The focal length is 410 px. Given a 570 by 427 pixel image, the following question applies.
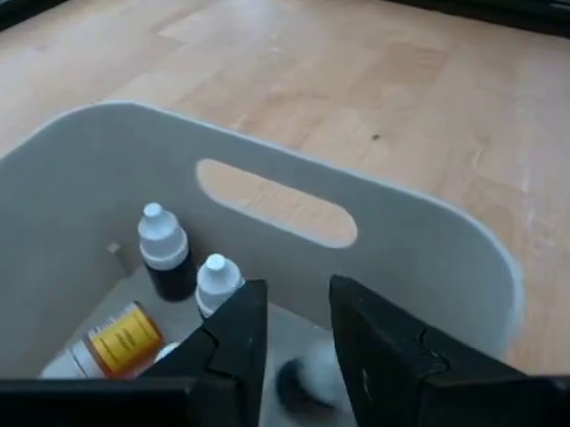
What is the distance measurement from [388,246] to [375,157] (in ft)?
0.42

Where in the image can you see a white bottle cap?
(307, 382)

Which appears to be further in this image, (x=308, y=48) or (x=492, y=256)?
(x=308, y=48)

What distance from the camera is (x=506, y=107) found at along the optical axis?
26.9cm

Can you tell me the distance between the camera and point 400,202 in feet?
0.34

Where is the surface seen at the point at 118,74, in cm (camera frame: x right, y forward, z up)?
(-12.3, 29.1, 10.2)

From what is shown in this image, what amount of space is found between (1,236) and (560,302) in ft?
0.70

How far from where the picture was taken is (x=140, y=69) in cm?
29.6

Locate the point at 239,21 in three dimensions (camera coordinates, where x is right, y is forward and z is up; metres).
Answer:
(-0.039, 0.347, 0.164)

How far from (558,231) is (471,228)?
136 millimetres

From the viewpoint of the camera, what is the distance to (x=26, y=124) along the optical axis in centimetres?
25.2

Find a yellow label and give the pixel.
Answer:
(115, 341)

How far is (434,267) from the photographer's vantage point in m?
0.11

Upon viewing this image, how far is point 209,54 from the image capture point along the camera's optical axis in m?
0.31

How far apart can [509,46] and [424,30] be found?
0.211 feet

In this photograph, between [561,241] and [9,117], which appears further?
[9,117]

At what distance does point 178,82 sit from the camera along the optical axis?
0.28m

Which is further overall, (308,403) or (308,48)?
(308,48)

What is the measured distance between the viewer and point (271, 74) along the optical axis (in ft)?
0.96
